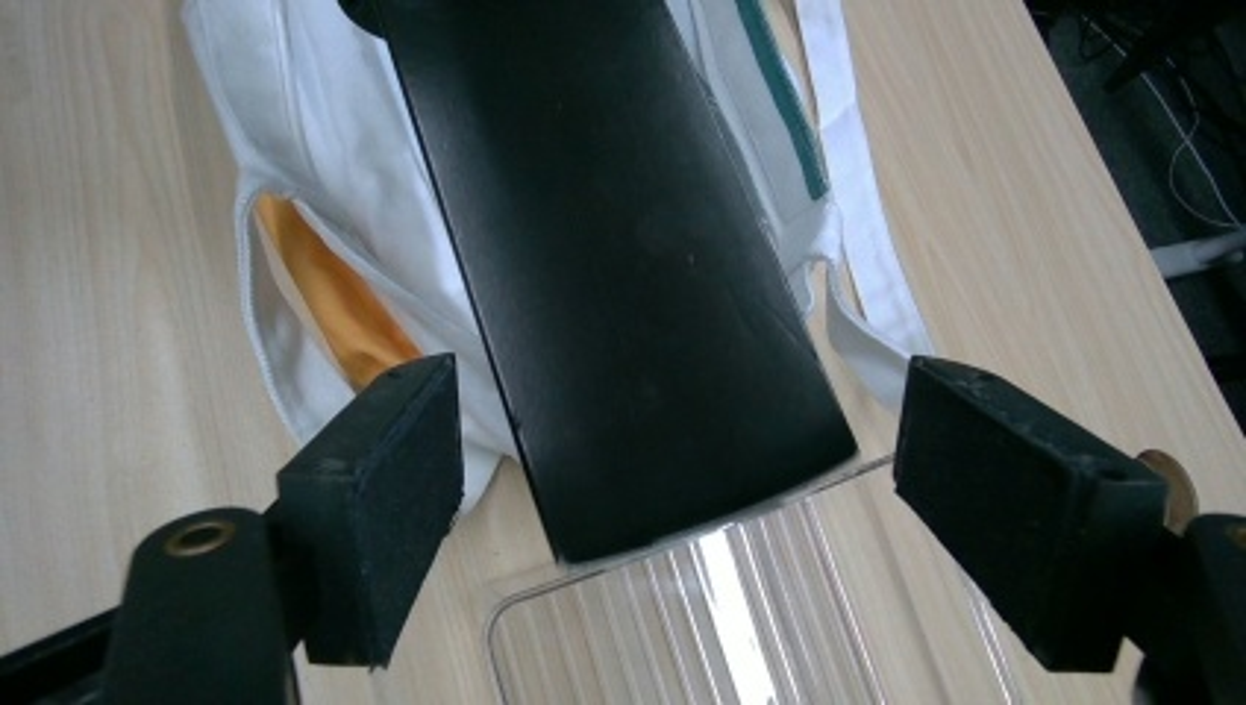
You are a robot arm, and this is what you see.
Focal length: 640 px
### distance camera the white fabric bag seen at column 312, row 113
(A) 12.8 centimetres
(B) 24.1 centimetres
B

